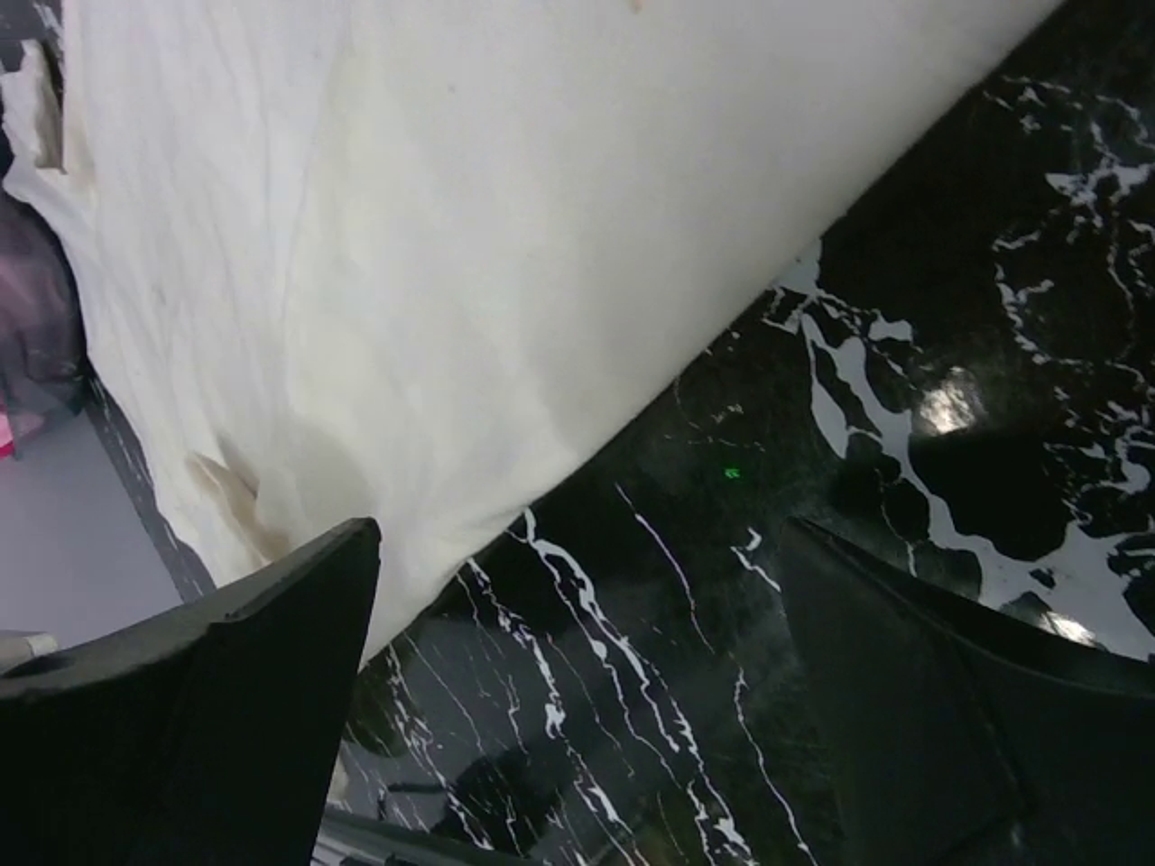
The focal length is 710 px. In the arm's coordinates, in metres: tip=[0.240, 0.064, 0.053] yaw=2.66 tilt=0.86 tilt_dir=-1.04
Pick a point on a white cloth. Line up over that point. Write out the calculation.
White cloth: at (399, 248)
Where the gripper would land: (696, 464)
Offset right in the picture ≈ -0.115 m
Offset up in the picture ≈ 0.039 m
Picture right, in the arm's axes = (cos(yaw), sin(yaw)) = (cos(2.66), sin(2.66)) = (-0.886, 0.463)
Picture up, in the arm's axes = (-sin(yaw), cos(yaw)) = (-0.463, -0.886)
Move = offset right × picture right + offset up × picture up = -0.115 × (-0.886, 0.463) + 0.039 × (-0.463, -0.886) = (0.084, -0.088) m
Target = tip + move = (0.240, 0.064) + (0.084, -0.088) = (0.324, -0.024) m
Length of the move = √(0.084² + (-0.088)²) = 0.122 m
Already lined up (within 0.02 m)? 0.122 ≥ 0.02, so no
